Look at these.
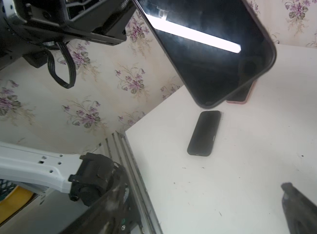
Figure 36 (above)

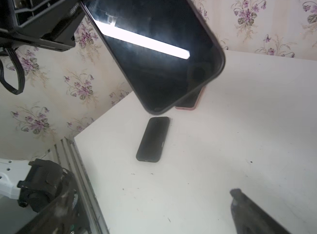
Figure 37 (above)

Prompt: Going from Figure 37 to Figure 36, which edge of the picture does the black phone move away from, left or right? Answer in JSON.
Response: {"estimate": "left"}

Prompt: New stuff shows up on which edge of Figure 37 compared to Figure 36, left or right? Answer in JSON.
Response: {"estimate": "right"}

